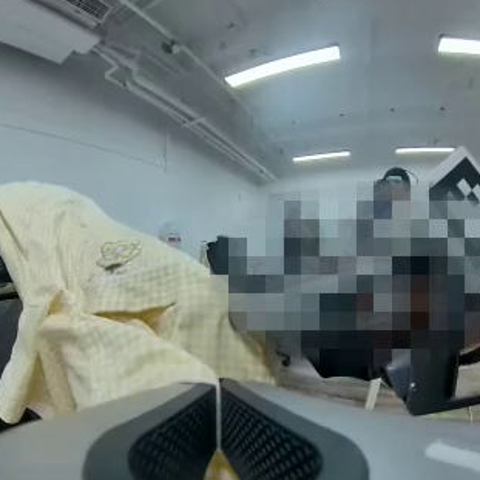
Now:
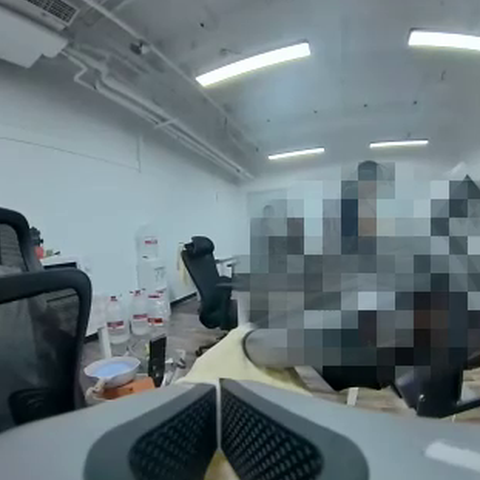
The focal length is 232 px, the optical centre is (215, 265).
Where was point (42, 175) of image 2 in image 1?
[71, 169]
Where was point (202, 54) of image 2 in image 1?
[232, 55]
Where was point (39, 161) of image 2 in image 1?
[69, 155]
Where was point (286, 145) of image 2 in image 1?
[311, 148]
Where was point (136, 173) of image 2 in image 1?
[162, 171]
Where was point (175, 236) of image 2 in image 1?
[198, 235]
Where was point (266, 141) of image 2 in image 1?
[291, 143]
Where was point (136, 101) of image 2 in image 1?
[165, 99]
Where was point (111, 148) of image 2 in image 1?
[139, 146]
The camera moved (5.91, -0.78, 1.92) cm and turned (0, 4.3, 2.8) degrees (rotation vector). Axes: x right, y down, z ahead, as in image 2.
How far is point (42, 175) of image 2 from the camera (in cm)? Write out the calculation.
In image 1: (71, 169)
Lens distortion: too large to triangulate
Depth by eye ≈ 196.5 cm
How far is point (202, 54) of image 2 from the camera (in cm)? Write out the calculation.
In image 1: (232, 55)
Lens distortion: too large to triangulate
Depth by eye ≈ 256.6 cm
